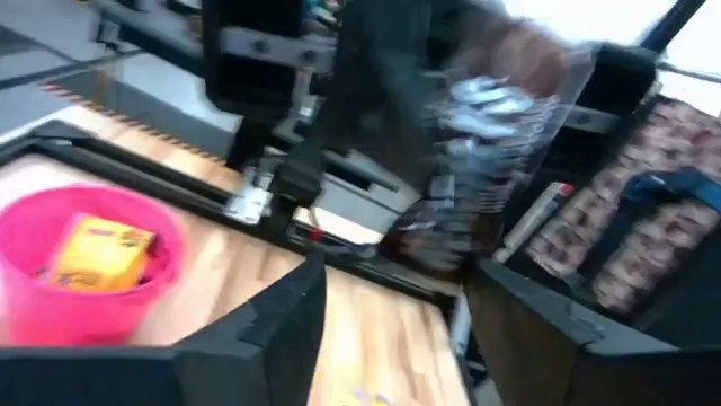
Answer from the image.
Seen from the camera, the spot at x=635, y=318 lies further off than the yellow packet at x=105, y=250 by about 1.63 meters.
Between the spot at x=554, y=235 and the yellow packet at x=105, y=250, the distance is 3.01 meters.
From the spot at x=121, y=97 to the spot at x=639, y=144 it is 3.47 meters.
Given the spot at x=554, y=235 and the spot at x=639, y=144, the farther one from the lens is the spot at x=554, y=235.
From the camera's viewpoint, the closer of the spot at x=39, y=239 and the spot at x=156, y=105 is the spot at x=39, y=239.
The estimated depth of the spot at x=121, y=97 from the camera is 2.41 meters.
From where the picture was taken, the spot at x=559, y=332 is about 0.06 meters away.
